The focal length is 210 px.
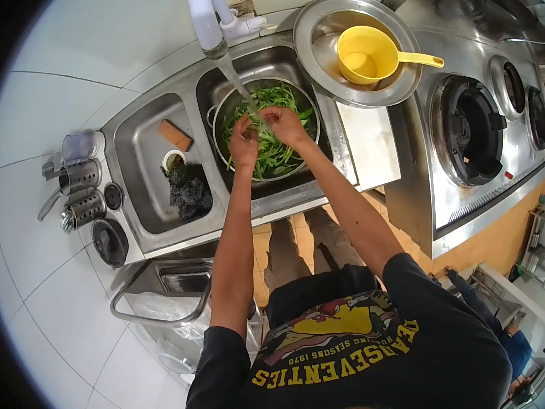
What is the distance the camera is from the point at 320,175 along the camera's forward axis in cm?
36.6

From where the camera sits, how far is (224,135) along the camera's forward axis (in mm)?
631

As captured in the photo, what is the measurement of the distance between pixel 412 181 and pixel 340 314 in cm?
47.7

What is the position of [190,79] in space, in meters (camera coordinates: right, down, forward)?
(-0.247, -0.352, 0.489)

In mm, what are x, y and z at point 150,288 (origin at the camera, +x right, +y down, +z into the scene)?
(-672, 445, 926)

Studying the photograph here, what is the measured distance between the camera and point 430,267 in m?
1.327

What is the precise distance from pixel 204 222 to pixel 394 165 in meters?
0.596

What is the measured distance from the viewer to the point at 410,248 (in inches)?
50.57

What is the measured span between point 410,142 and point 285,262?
0.559m

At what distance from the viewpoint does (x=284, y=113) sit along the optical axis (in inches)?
15.71

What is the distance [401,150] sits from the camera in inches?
21.15

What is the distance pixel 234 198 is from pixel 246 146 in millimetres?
120

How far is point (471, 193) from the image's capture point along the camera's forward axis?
489mm

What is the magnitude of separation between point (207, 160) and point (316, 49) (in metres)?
0.437

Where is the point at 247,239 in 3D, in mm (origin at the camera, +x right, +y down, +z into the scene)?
(-46, 64, 380)

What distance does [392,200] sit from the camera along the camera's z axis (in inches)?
28.65

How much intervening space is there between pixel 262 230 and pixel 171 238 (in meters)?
0.844

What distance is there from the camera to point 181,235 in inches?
25.21
